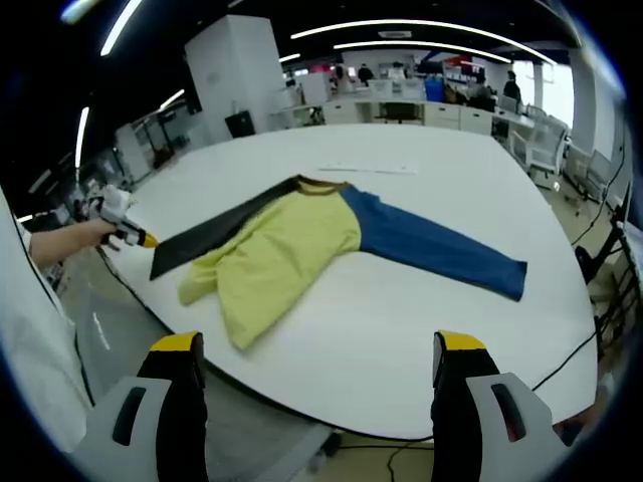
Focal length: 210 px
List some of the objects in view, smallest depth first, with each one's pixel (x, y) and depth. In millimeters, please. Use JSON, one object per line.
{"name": "yellow and blue shirt", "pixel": [260, 270], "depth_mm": 337}
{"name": "white cabinet", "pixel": [472, 119], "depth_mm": 1522}
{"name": "white cabinet", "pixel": [439, 114], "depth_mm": 1682}
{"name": "white cabinet", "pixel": [334, 112], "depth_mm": 2142}

